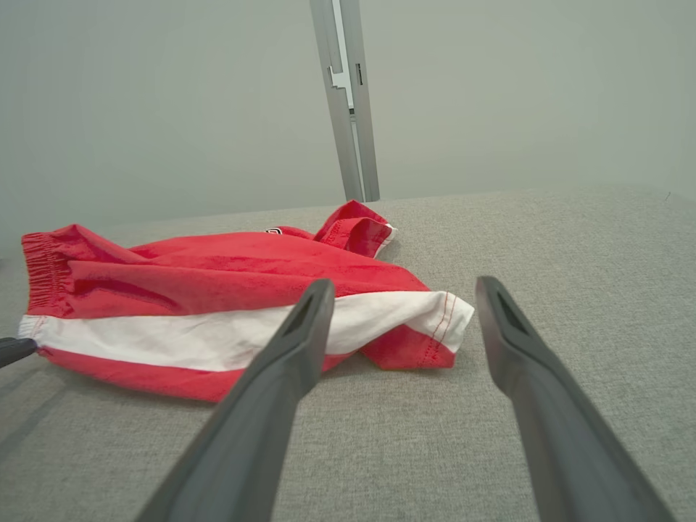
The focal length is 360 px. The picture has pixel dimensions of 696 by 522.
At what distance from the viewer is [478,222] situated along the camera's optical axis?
37.2 centimetres

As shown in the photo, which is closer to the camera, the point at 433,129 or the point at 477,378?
the point at 477,378

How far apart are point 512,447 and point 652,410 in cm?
8.5

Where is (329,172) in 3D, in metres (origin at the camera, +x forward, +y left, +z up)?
(0.752, 0.036, 0.182)

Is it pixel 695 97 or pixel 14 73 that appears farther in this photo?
pixel 14 73

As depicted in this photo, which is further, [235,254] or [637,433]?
[235,254]

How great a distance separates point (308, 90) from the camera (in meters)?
0.670

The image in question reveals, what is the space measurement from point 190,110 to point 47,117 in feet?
0.956

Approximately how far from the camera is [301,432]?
8.11 inches

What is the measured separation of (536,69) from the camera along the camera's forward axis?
1.957ft

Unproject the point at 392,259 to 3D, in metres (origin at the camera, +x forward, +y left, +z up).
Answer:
(0.327, -0.042, 0.000)

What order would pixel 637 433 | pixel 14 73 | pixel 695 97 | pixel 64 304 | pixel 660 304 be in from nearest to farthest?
pixel 637 433
pixel 660 304
pixel 64 304
pixel 695 97
pixel 14 73

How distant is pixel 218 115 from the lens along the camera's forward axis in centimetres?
71.4

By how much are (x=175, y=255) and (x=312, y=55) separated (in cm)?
53.2

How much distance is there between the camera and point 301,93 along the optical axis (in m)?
0.676

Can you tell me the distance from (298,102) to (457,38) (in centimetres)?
30.7

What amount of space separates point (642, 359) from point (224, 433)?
250 millimetres

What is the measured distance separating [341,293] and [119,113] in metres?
0.738

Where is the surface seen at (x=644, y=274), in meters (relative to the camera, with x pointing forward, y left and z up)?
(0.264, -0.243, -0.011)

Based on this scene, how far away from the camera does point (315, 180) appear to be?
2.514ft

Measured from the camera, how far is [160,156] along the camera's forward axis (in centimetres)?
77.0

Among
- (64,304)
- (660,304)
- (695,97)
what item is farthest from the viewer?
(695,97)

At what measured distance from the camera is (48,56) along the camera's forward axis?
686mm
